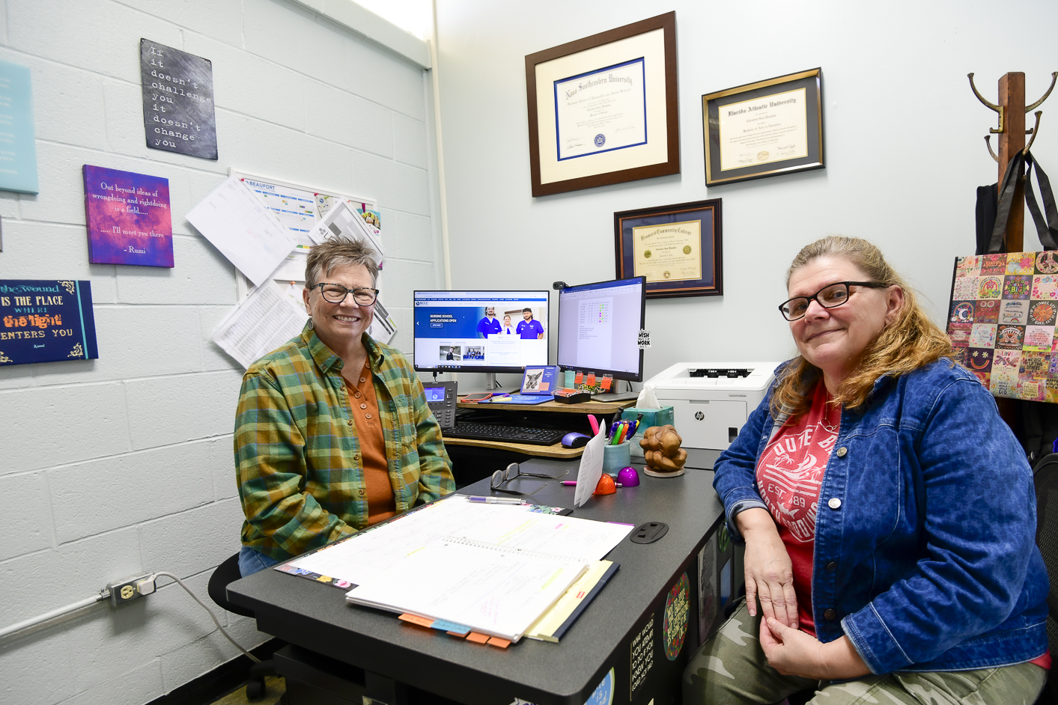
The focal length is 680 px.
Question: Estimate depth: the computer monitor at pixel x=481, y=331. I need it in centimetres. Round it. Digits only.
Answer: 245

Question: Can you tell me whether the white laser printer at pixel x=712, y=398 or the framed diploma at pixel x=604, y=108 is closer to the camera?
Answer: white laser printer

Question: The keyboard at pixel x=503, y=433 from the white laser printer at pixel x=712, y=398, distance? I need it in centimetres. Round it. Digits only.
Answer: 61

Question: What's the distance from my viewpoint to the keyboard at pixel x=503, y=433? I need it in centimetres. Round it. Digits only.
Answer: 199

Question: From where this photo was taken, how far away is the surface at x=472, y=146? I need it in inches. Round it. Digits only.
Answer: 108

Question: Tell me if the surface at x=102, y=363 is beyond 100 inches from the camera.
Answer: no

